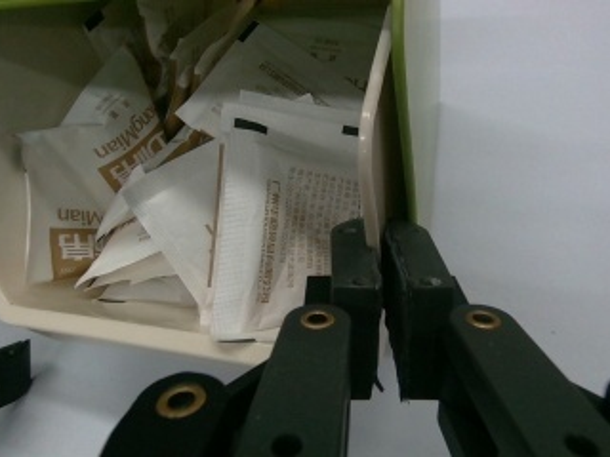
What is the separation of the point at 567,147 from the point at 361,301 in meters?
0.171

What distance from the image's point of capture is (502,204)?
18.3 cm

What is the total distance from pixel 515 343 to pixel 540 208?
138 millimetres

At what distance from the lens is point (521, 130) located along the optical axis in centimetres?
20.3

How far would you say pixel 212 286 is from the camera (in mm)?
106

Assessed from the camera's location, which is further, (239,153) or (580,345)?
(580,345)

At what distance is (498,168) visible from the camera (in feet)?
0.638

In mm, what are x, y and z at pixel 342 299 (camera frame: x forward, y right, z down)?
(77, 7, 13)

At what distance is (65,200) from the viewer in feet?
0.508

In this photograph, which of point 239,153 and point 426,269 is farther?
point 239,153

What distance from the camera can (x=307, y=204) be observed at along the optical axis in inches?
4.18

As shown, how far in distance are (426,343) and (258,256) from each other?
46mm

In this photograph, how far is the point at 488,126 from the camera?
211 mm

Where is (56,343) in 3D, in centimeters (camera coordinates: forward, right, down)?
(20.8, -11.9, 5.5)

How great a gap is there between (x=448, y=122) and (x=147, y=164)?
5.99 inches

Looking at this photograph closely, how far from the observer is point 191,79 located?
0.565ft

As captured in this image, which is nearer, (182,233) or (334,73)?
(182,233)

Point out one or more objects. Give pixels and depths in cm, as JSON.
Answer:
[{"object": "packets", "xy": [284, 218], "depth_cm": 10.3}]
